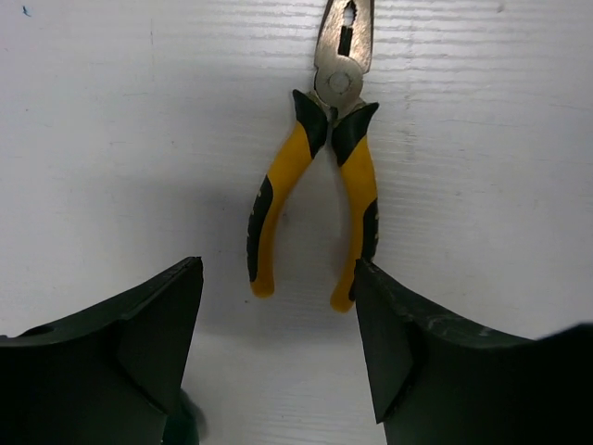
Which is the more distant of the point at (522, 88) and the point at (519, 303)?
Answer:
The point at (519, 303).
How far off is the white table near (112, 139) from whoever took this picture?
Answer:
Roughly 7 inches.
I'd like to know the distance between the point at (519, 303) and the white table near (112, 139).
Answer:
Roughly 8 inches.
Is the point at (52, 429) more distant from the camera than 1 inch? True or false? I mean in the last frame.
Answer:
True.
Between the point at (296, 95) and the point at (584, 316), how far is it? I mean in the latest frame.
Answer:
Roughly 7 inches.
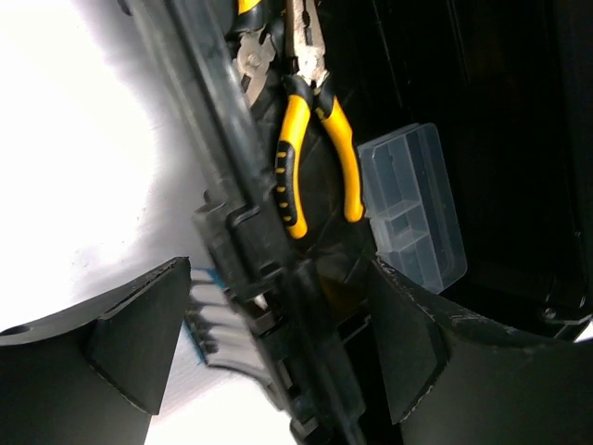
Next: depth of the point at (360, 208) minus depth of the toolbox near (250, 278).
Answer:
Roughly 5 inches.
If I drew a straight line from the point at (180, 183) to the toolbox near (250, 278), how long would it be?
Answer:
Roughly 4 inches.
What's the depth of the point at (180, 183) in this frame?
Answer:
Roughly 8 inches.
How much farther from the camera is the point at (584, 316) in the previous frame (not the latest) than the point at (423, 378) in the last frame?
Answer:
4 inches.
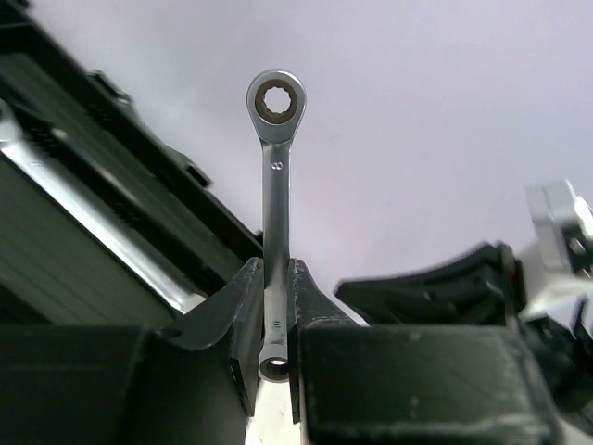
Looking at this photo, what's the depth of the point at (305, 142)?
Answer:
Roughly 21 inches.
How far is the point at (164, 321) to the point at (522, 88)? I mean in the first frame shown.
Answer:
Roughly 6 inches.
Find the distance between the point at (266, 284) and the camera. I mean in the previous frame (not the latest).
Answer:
Roughly 5 inches.
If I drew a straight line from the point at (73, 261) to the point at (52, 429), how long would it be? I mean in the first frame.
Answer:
Roughly 6 inches.
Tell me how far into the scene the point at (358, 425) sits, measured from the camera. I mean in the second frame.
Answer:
Roughly 6 inches.
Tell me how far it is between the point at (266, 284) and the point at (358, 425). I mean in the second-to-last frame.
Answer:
Roughly 3 inches.
